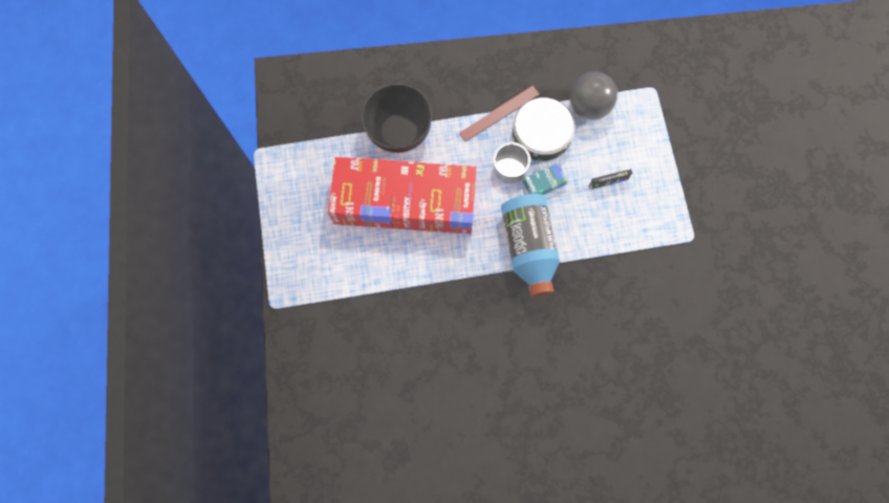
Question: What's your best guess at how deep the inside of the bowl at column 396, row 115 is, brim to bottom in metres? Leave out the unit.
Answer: 0.048

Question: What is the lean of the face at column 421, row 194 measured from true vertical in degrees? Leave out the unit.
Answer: 90

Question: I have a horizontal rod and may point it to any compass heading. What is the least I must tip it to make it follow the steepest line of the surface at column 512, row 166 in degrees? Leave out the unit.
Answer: 0

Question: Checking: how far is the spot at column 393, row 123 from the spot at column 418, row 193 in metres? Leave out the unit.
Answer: 0.139

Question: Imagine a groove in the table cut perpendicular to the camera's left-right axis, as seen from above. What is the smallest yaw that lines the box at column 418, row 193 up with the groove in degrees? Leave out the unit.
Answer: 83

